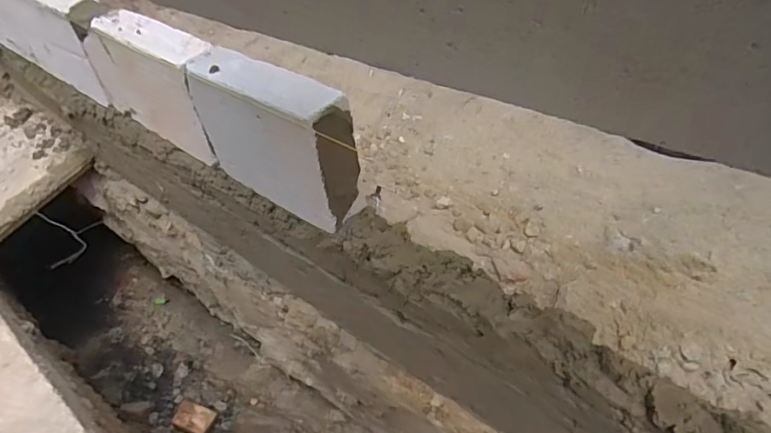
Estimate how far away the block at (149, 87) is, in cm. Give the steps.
Opposite edges: (94, 18), (215, 163)
Real size: about 32.9 cm
Apparent size = sqrt((215 - 94)^2 + (163 - 18)^2) = 189 px
Focal length: about 490 px
Depth = focal length * real size / apparent size = 490 * 32.9 / 189 = 85.3 cm
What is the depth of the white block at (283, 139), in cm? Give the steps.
Opposite edges: (186, 74), (360, 171)
Real size: about 28.7 cm
Apparent size = sqrt((360 - 186)^2 + (171 - 74)^2) = 199 px
Depth = focal length * real size / apparent size = 490 * 28.7 / 199 = 70.7 cm
